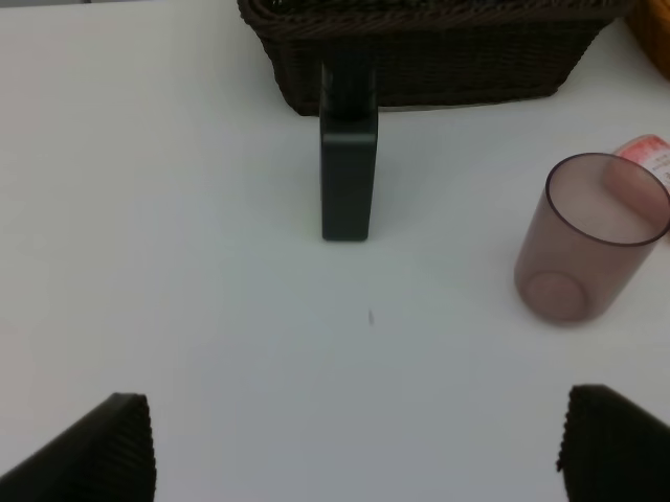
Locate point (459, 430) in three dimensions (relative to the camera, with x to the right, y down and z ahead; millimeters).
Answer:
(68, 102, 370)

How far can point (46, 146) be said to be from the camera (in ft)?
1.626

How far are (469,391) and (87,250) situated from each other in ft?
0.890

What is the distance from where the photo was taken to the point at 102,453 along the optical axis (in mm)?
101

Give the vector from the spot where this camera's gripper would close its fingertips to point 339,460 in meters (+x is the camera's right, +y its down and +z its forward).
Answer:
(-0.004, 0.085, 0.233)

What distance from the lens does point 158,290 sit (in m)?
0.422

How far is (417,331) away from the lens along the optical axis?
0.408 m

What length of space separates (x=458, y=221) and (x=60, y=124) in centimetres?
32.2

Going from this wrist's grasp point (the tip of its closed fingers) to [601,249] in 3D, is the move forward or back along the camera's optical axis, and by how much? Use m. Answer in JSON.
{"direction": "forward", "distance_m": 0.216}

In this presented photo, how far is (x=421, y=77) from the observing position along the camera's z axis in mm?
502

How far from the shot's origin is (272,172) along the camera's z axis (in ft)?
1.600

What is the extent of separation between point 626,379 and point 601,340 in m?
0.028

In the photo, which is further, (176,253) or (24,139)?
(24,139)

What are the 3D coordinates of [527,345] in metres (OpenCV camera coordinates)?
(0.118, 0.057, 0.404)

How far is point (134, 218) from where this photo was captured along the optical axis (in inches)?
17.98

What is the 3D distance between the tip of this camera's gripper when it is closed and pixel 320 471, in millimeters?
247

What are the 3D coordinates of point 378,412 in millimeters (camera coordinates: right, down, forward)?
(22, 93, 375)

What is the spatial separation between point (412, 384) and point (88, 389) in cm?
19.3

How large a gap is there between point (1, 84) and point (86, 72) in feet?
0.226

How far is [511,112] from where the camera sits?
535 mm

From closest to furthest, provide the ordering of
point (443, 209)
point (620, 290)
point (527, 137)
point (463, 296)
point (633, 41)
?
point (620, 290) < point (463, 296) < point (443, 209) < point (527, 137) < point (633, 41)

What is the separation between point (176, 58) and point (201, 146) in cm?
11.4

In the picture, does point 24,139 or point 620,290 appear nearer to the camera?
point 620,290

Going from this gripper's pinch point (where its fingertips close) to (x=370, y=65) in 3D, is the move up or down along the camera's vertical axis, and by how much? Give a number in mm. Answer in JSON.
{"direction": "up", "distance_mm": 136}

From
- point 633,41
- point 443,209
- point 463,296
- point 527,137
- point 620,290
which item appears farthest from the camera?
point 633,41

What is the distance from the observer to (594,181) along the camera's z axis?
0.376 m

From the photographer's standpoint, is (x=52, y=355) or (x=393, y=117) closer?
(x=52, y=355)
